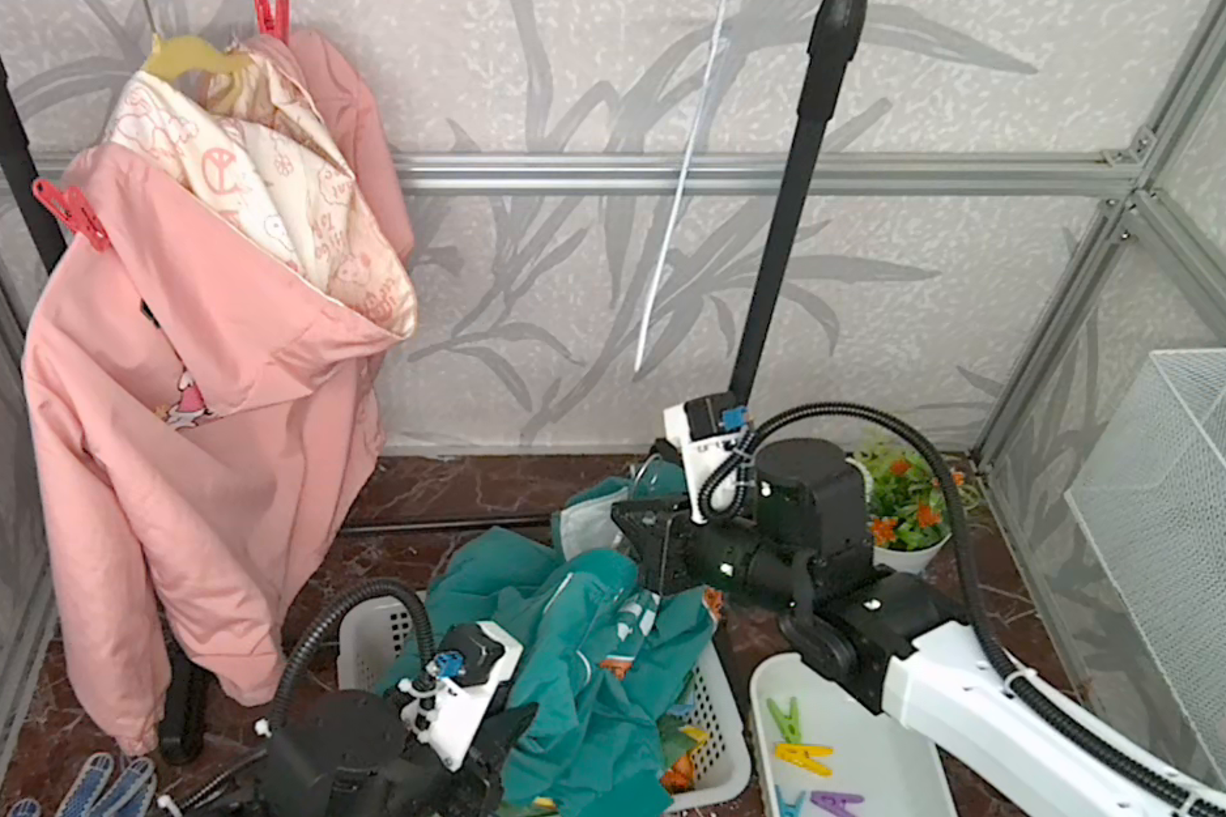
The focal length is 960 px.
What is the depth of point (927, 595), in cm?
59.8
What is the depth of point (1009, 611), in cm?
108.5
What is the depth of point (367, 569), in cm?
112.0
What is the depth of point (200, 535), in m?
0.715
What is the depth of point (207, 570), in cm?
72.4
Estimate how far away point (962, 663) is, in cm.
55.3
